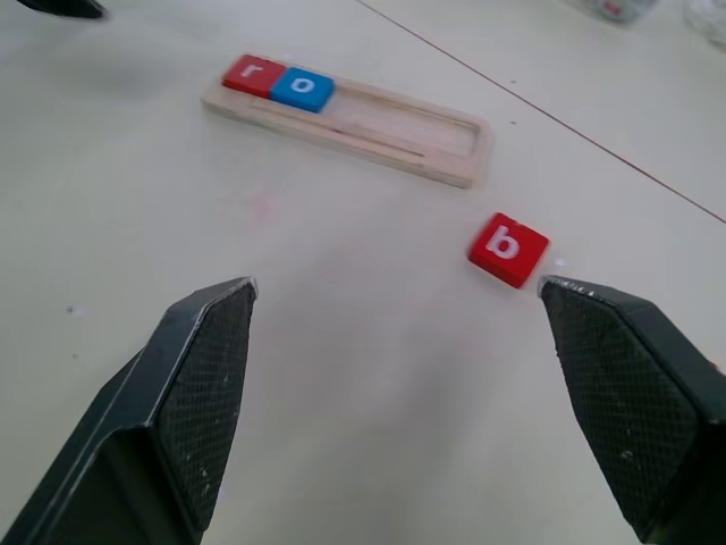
the spot at (x=247, y=85) range from camera = 10.5 in.
the spot at (x=496, y=78) vs the spot at (x=589, y=22) farther = The spot at (x=589, y=22).
depth at the spot at (x=665, y=181) = 10.0 in.
range to the spot at (x=427, y=190) = 9.3 in.
line length the spot at (x=247, y=85) to the spot at (x=589, y=22) = 11.0 in.
depth at the spot at (x=371, y=162) = 9.7 in.
range to the spot at (x=312, y=165) = 9.6 in.
